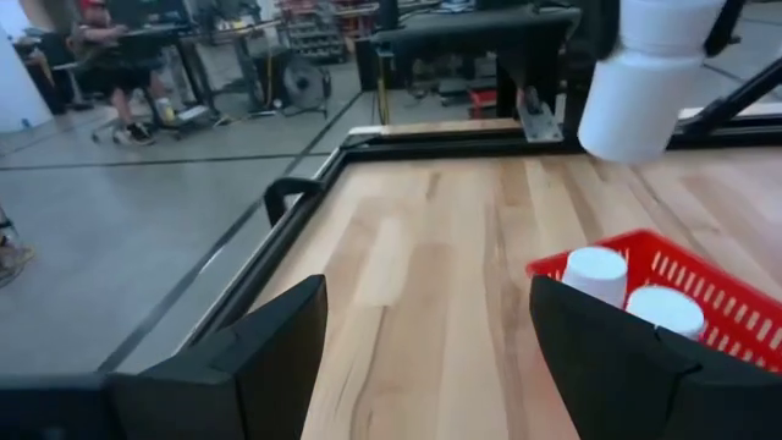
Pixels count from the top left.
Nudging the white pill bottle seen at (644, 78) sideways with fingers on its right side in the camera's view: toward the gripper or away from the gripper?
toward the gripper
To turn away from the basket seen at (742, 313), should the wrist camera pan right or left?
left
